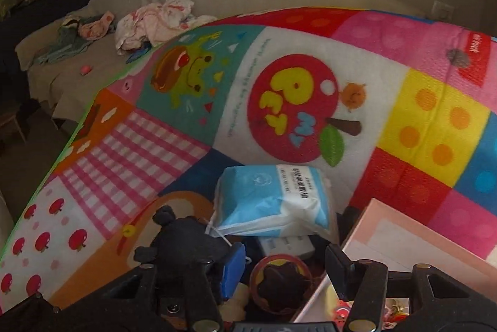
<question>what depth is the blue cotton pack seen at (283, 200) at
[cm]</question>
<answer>The depth is 22.8 centimetres.</answer>
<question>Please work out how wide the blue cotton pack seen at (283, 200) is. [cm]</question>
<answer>It measures about 6.8 centimetres.</answer>
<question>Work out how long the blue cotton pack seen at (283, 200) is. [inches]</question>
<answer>Approximately 4.4 inches.</answer>
